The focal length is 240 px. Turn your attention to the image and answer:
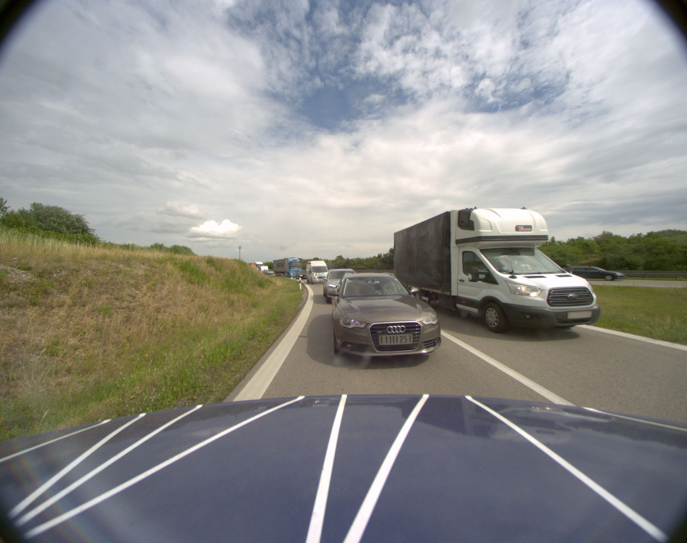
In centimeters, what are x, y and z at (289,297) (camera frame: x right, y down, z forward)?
(-340, 144, 1469)

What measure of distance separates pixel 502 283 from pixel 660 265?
5134 cm

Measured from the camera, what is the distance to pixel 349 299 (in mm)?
6152

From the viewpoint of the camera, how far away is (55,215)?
4754cm

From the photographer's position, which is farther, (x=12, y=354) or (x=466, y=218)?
(x=466, y=218)

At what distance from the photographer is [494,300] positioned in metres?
5.55

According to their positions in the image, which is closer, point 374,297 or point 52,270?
point 374,297

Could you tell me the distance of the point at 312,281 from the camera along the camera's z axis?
28286 millimetres

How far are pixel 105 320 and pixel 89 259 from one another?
16.4ft

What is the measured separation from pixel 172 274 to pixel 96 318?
597 centimetres

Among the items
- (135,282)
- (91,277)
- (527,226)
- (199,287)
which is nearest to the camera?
(527,226)

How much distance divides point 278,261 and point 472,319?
2218 inches

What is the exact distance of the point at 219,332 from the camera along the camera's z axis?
27.2 ft

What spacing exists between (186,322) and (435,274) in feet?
28.5

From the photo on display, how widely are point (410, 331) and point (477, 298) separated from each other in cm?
333

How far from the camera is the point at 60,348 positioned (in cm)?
493

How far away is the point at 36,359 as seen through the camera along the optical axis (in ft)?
14.3

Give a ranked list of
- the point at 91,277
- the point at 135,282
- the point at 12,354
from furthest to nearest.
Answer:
the point at 135,282 > the point at 91,277 > the point at 12,354

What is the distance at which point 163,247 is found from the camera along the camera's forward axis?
6184 cm

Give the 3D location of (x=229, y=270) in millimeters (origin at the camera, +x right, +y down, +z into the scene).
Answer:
(-9604, -306, 20055)

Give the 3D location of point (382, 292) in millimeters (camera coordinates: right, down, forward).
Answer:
(937, 443, 5930)

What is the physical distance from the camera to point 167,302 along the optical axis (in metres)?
8.91

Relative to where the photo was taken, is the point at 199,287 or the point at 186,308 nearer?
the point at 186,308
